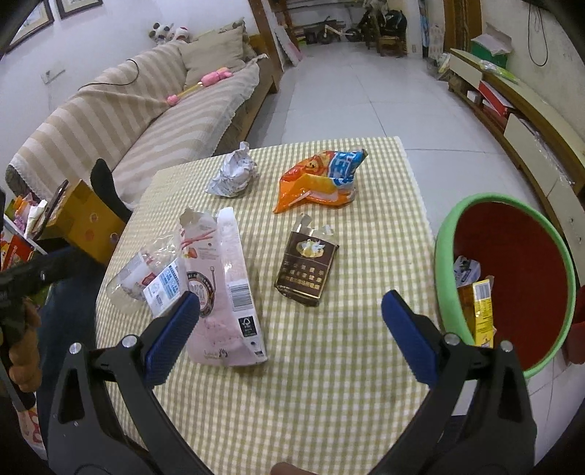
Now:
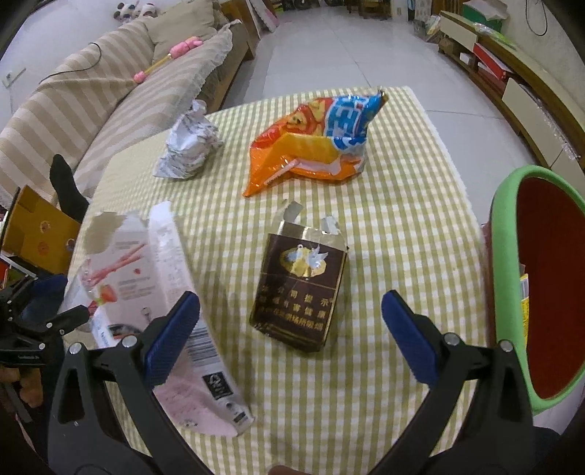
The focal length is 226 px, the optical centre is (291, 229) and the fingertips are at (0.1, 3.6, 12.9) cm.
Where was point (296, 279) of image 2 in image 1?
[305, 259]
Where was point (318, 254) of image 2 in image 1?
[319, 245]
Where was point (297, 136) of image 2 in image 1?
[311, 175]
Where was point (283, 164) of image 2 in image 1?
[302, 193]
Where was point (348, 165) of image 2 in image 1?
[343, 196]
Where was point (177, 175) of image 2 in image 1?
[225, 194]
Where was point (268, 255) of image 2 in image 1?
[289, 245]
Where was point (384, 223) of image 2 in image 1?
[364, 233]
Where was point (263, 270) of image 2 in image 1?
[286, 253]
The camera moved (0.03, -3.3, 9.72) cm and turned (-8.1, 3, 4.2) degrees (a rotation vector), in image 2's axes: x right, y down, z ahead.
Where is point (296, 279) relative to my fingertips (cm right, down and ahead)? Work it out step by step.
In image 1: (305, 259)
Lens distortion: small
With the camera's turn undone = (305, 259) rotated by (8.1, -3, -4.2) degrees = (294, 226)
Parallax in y = 226 − 279 = -53 px
Pixels from centre = 226 − 229 = -3 px
Depth = (focal length × move down − pixels from centre × move ahead) ÷ parallax = (226 × (-3.3) − (-3) × 9.72) ÷ (-53) = (-745.8 − (-29.16)) ÷ (-53) = -716.64 ÷ (-53) = 13.5 cm
Right of the camera = (x − centre x) × depth ÷ focal length = (296 − 291) × 13.5 ÷ 226 = 0.3 cm
Down from the camera = (y − centre y) × depth ÷ focal length = (279 − 229) × 13.5 ÷ 226 = 3.0 cm
From the fingertips = (right, down, depth) − fingertips = (0.3, 3.0, 13.5) − (0.1, 3.6, 12.9) = (0.2, -0.6, 0.6) cm
Would closing now pinch that exact spot? maybe
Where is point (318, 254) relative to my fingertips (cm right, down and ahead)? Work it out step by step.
In image 1: (319, 245)
Lens distortion: small
With the camera's turn undone = (319, 245) rotated by (8.1, -3, -4.2) degrees = (307, 211)
Parallax in y = 211 − 254 = -43 px
Pixels from centre = 211 − 229 = -18 px
Depth = (focal length × move down − pixels from centre × move ahead) ÷ parallax = (226 × (-3.3) − (-18) × 9.72) ÷ (-43) = (-745.8 − (-174.96)) ÷ (-43) = -570.84 ÷ (-43) = 13.3 cm
Right of the camera = (x − centre x) × depth ÷ focal length = (318 − 291) × 13.3 ÷ 226 = 1.6 cm
Down from the camera = (y − centre y) × depth ÷ focal length = (254 − 229) × 13.3 ÷ 226 = 1.5 cm
From the fingertips = (right, down, depth) − fingertips = (1.6, 1.5, 13.3) − (0.1, 3.6, 12.9) = (1.5, -2.1, 0.4) cm
Would closing now pinch that exact spot? no
